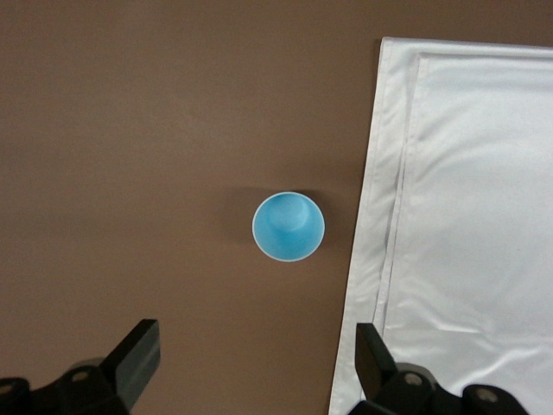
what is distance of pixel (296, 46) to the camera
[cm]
39.9 centimetres
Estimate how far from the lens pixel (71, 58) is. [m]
0.410 metres
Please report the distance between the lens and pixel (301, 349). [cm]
47.3 centimetres
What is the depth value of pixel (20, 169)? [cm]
43.7 centimetres
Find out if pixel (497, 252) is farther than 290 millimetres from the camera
Yes
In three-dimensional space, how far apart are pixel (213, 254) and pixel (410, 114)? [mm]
308 millimetres
